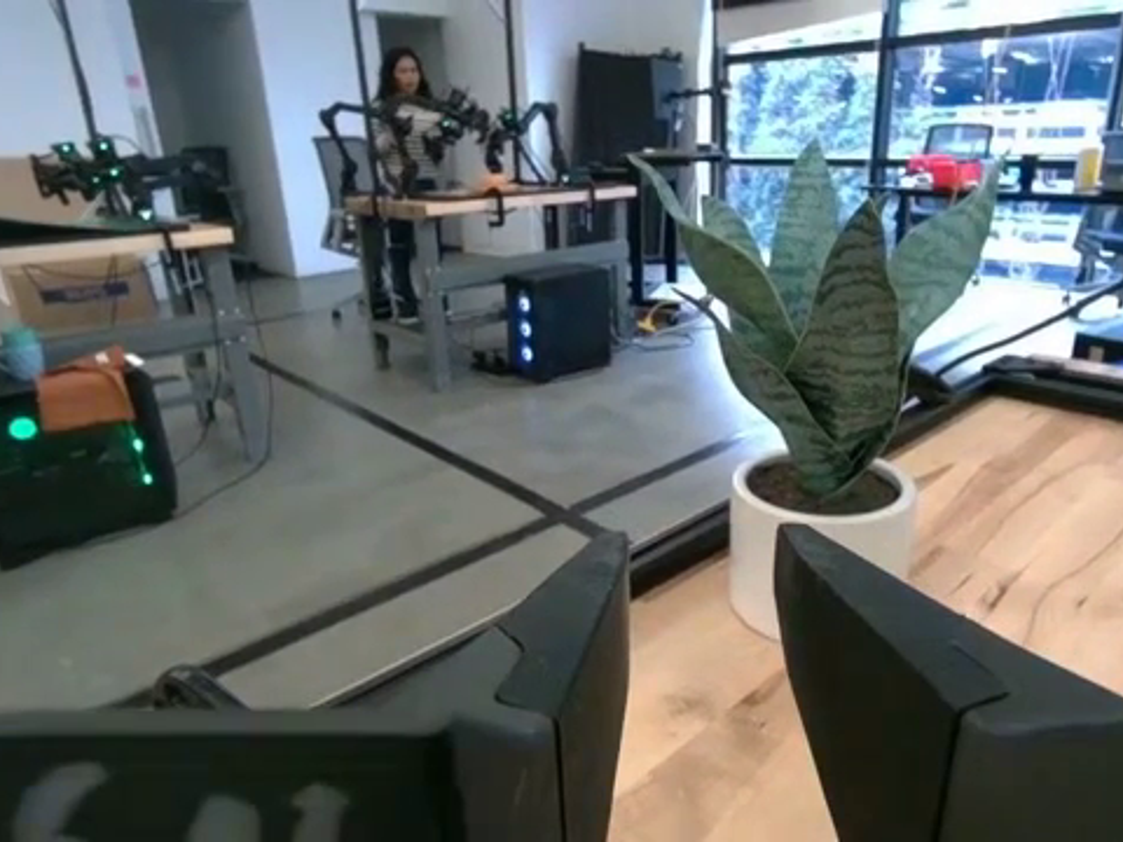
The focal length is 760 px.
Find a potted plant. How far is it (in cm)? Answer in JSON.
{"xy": [836, 307], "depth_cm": 31.1}
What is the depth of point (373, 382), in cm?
376.5
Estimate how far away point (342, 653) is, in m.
1.782
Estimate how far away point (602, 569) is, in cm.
9.0
